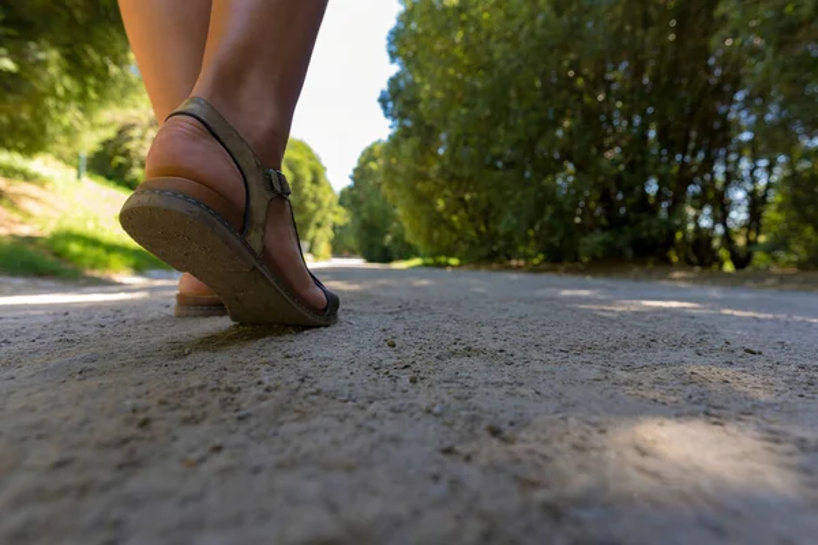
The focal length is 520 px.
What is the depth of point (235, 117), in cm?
38.9
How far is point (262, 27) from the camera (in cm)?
38.5
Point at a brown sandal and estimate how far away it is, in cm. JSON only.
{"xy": [221, 232], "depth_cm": 34.4}
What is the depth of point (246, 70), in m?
0.39
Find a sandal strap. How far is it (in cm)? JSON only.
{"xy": [246, 165], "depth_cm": 38.9}
